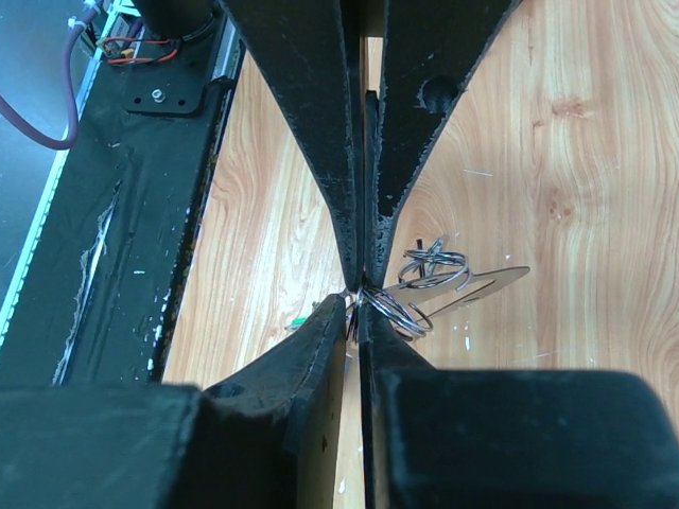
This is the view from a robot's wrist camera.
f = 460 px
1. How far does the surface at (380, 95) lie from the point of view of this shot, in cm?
Somewhere near 9.0 centimeters.
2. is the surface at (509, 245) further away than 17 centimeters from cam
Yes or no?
Yes
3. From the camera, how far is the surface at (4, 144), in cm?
Its depth is about 41.2 centimeters.
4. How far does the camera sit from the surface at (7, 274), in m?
Roughly 0.372 meters.
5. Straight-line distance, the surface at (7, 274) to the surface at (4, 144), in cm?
The distance is about 12.2 centimeters.
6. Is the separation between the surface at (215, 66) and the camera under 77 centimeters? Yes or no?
Yes
